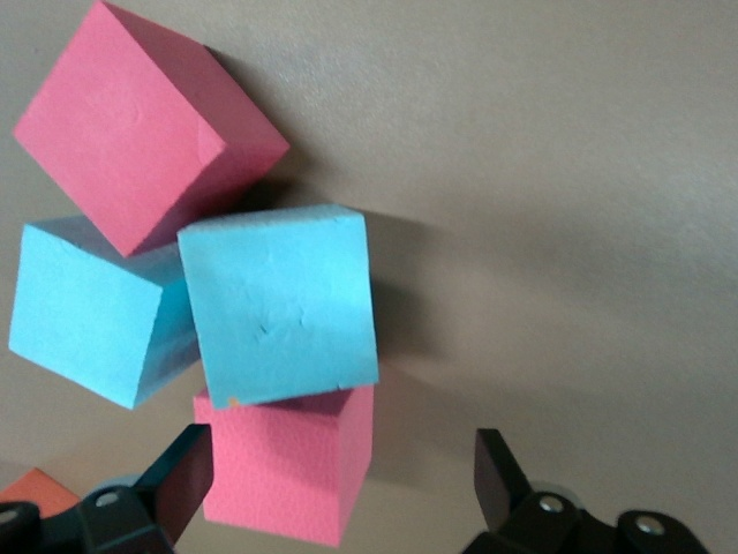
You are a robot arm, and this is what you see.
From where the picture was taken, the surface at (699, 427) is about 20 cm away.
Comparing the surface at (635, 180) and the surface at (60, 34), the smaller distance from the camera belongs to the surface at (635, 180).
Between the surface at (594, 379) and the surface at (129, 504), the object deeper in the scene is the surface at (594, 379).
The distance separating the surface at (578, 49) and the surface at (699, 427) is roughly 17 cm.
In this image, the depth of the surface at (413, 291) is roughly 21 cm.
The distance separating the surface at (60, 34) and the surface at (129, 504) is roughly 22 cm.
The camera is separated from the surface at (578, 49) by 17 cm.
